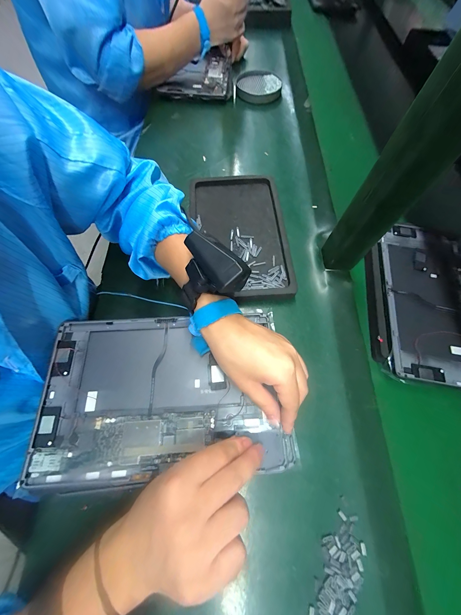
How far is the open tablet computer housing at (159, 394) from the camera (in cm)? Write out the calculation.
Opposite edges: (22, 470), (298, 452)
Actual size ≈ 30.6 cm
Apparent size = sqrt((298 - 22)^2 + (470 - 452)^2) = 277 px
Focal length ≈ 230 px
Distance from the camera = focal length * actual size / apparent size = 230 * 30.6 / 277 = 25.4 cm
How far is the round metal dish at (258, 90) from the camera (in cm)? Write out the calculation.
Opposite edges: (235, 87), (281, 87)
Actual size ≈ 11.2 cm
Apparent size = 281 - 235 = 46 px
Distance from the camera = focal length * actual size / apparent size = 230 * 11.2 / 46 = 56.0 cm
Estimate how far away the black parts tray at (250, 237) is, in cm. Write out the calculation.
Opposite edges: (226, 176), (255, 299)
Actual size ≈ 20.8 cm
Apparent size = sqrt((255 - 226)^2 + (299 - 176)^2) = 126 px
Distance from the camera = focal length * actual size / apparent size = 230 * 20.8 / 126 = 38.0 cm
